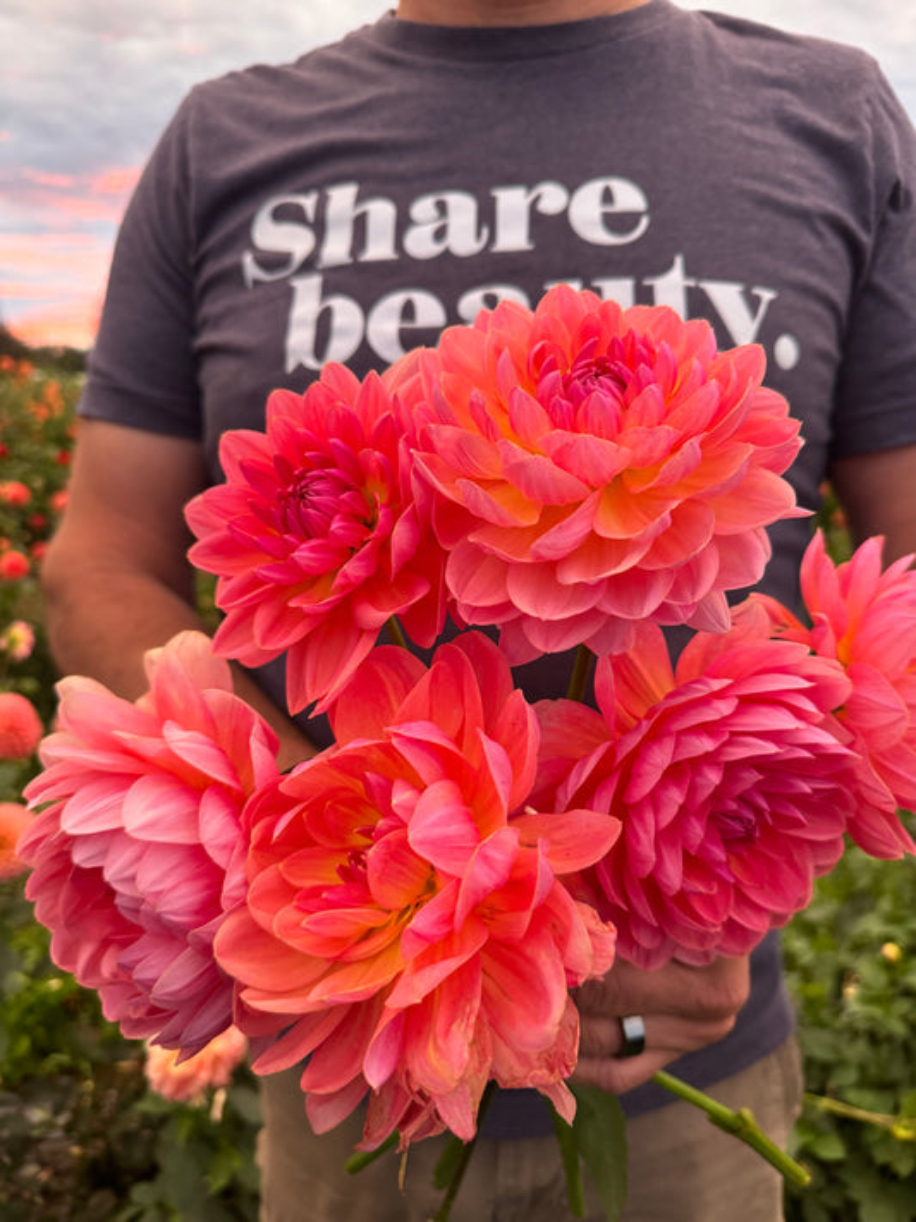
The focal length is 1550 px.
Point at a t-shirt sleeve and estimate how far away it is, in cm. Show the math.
Location: (152, 303)
Endpoints: (138, 427), (186, 103)
Size in the image = sqrt((186 - 138)^2 + (427 - 103)^2) = 328 px
Real size: about 21.5 cm
Depth = focal length * real size / size in the image = 1550 * 21.5 / 328 = 101.6 cm
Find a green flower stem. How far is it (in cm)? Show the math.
Location: (738, 1128)
Endpoints: (659, 1071), (810, 1181)
Size in the image = sqrt((810 - 659)^2 + (1181 - 1071)^2) = 187 px
Real size: about 8.1 cm
Depth = focal length * real size / size in the image = 1550 * 8.1 / 187 = 67.1 cm
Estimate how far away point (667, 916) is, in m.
0.57
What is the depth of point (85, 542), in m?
1.04
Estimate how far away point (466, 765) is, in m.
0.52
